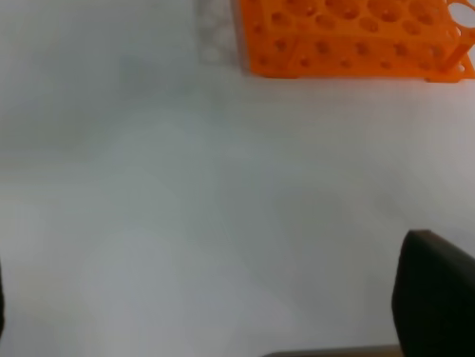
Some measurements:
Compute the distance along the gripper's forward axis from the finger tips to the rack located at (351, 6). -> 379mm
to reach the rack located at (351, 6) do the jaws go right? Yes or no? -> Yes
